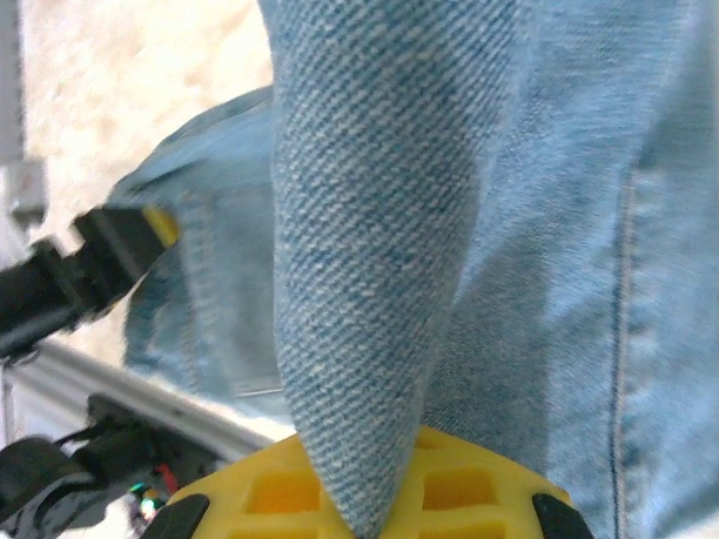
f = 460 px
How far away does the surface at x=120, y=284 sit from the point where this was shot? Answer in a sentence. Along the camera's viewing axis, the surface at x=120, y=284 is 32.1 cm out.
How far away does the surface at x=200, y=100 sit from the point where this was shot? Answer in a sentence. Along the camera's viewing axis, the surface at x=200, y=100 is 40.0 cm out.
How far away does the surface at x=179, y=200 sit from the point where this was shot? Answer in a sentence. Along the camera's viewing axis, the surface at x=179, y=200 is 35.1 cm out.
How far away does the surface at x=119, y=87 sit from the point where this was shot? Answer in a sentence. Along the camera's viewing axis, the surface at x=119, y=87 is 45.1 cm out.
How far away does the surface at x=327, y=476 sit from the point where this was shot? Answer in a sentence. Along the camera's viewing axis, the surface at x=327, y=476 is 6.7 cm out.
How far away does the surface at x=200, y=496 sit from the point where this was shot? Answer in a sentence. Along the camera's viewing axis, the surface at x=200, y=496 is 6.3 cm out.
